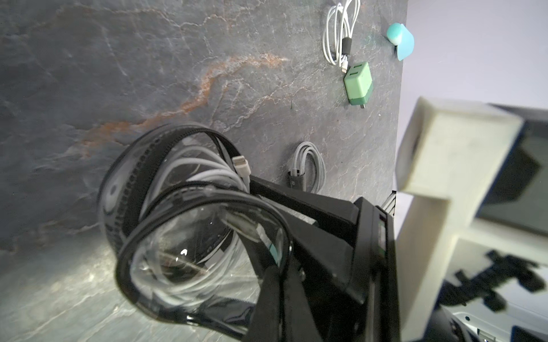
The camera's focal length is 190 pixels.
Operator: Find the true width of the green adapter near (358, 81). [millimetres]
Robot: around 42 mm
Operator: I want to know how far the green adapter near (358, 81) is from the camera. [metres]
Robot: around 0.278 m
